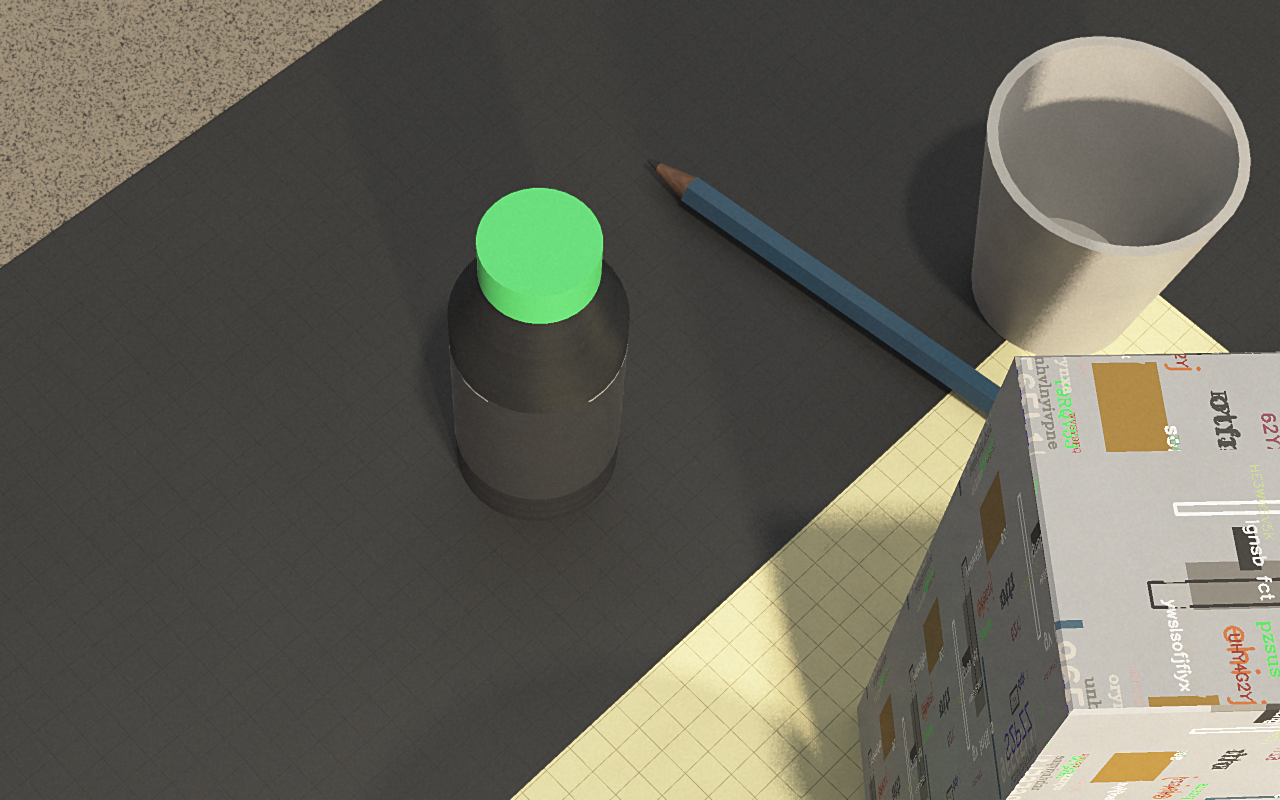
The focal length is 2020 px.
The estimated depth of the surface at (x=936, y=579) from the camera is 43.8 centimeters.
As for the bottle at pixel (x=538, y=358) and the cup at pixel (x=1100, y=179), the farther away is the cup.
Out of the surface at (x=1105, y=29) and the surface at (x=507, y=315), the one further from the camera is the surface at (x=1105, y=29).
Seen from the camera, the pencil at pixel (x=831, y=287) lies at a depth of 59.3 centimeters.
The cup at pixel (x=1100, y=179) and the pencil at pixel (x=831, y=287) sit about 8.6 centimeters from each other.
